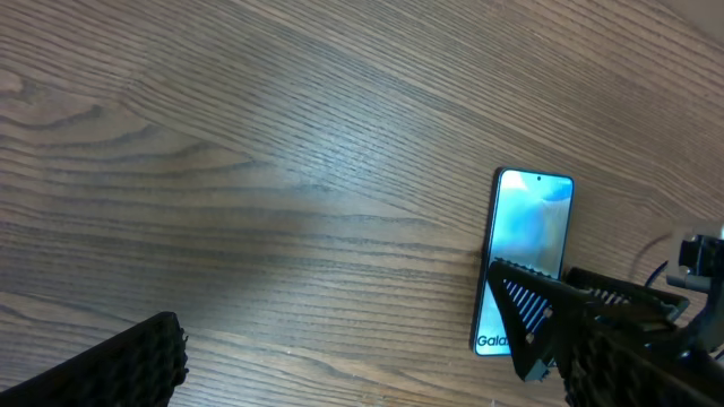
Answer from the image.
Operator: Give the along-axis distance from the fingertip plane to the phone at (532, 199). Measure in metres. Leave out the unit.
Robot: 0.203
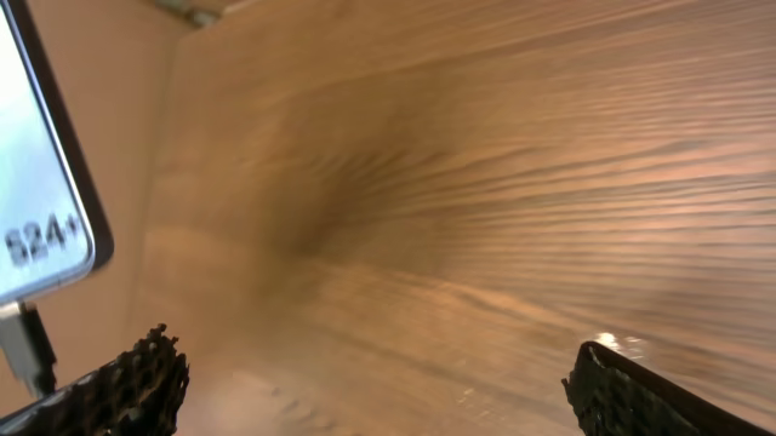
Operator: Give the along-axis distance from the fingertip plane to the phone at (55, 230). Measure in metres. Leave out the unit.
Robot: 0.029
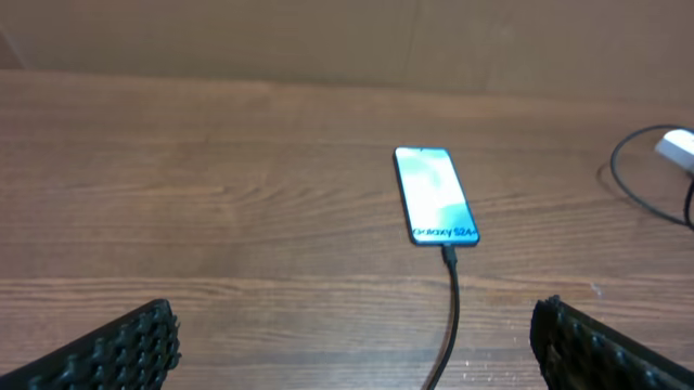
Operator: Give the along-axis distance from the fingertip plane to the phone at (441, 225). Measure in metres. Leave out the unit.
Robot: 0.263
